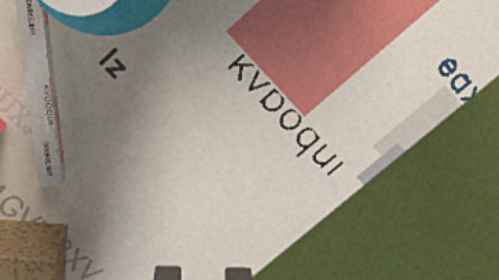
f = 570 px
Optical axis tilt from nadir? 21°.
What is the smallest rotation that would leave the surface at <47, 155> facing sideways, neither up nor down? 90°.
